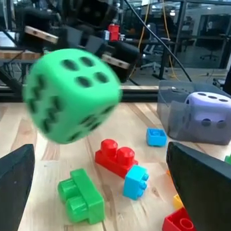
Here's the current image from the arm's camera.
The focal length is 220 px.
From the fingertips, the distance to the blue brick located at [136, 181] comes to 0.186 m.
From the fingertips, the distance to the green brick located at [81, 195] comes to 0.160 m.
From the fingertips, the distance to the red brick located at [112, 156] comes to 0.239 m.
